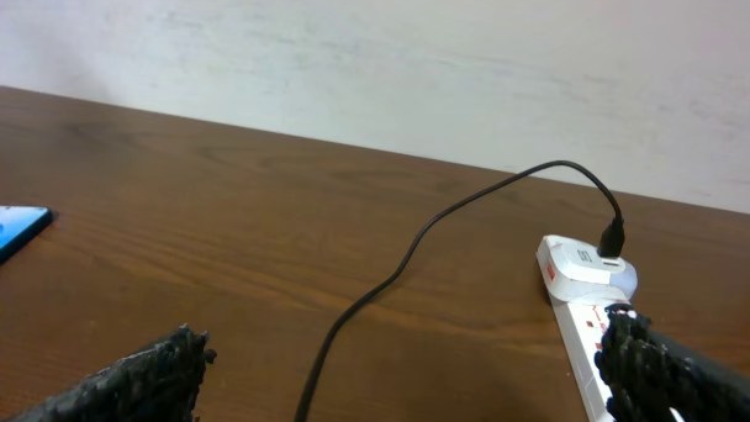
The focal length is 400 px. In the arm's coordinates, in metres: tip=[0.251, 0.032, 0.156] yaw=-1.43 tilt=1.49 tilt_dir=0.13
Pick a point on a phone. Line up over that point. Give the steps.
Phone: pixel (22, 219)
Where the gripper would land: below the picture
Gap right in the picture ≈ -0.325 m
Gap up in the picture ≈ 0.246 m
Picture right, in the arm's axes = (cos(yaw), sin(yaw)) = (cos(-1.43), sin(-1.43)) = (0.140, -0.990)
Picture up, in the arm's axes = (-sin(yaw), cos(yaw)) = (0.990, 0.140)
Move = gap right · picture right + gap up · picture up = -0.325 · (0.140, -0.990) + 0.246 · (0.990, 0.140) = (0.198, 0.356) m
New position = tip + move = (0.251, 0.032) + (0.198, 0.356) = (0.449, 0.388) m
Length of the move = √(0.198² + 0.356²) = 0.407 m
Lined up already (within 0.02 m)? 0.407 ≥ 0.02, so no
